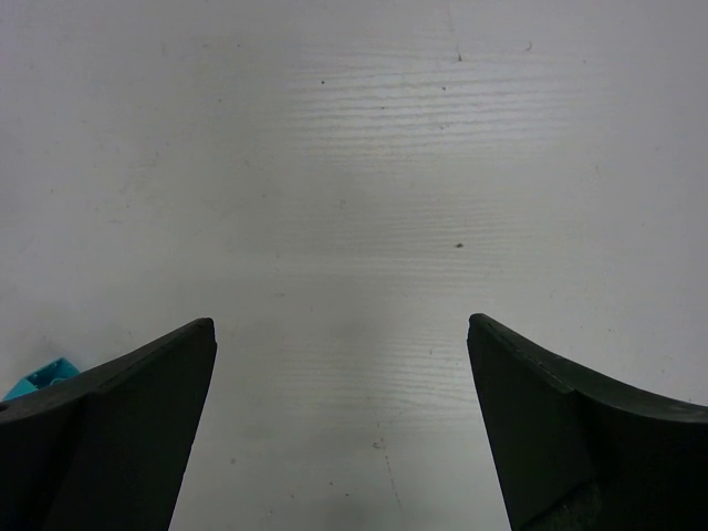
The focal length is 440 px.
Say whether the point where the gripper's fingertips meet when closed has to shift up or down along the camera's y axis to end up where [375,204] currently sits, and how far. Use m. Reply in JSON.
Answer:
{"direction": "up", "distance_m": 0.056}

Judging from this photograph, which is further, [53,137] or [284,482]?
[284,482]

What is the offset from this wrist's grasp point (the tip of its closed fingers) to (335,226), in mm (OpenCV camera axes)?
(-6, -43, 100)

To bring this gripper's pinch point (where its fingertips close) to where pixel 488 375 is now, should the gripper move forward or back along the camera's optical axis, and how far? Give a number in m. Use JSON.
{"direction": "back", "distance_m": 0.025}

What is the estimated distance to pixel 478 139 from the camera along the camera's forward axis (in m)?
0.24

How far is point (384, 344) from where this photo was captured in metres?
0.26

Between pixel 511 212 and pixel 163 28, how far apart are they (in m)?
0.22

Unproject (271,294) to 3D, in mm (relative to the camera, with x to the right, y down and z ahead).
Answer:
(-49, 15, 255)

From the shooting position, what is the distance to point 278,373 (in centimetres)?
26.2

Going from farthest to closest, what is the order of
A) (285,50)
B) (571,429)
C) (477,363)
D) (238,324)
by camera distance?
1. (238,324)
2. (285,50)
3. (477,363)
4. (571,429)

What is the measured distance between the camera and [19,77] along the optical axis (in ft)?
0.78

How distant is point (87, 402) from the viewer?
8.1cm

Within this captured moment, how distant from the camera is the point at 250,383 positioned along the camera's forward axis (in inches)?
10.35

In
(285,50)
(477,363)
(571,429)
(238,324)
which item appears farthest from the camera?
(238,324)

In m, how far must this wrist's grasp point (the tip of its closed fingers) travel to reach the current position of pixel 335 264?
0.11

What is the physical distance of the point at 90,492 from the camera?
8.0 cm

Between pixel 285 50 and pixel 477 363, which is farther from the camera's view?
pixel 285 50

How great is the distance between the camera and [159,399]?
0.355ft

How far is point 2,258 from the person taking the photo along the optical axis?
251 mm

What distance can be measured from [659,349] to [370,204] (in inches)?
7.65

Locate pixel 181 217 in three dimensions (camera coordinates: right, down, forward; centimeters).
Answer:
(-9.9, -2.9, 24.8)

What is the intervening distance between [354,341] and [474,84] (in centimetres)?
15.9

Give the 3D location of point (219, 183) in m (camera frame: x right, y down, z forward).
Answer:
(-0.077, -0.048, 0.245)

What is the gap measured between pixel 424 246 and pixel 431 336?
0.05 metres

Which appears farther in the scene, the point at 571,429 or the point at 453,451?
the point at 453,451

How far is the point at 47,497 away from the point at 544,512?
0.300ft

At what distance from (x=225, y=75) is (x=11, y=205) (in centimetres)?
14.3
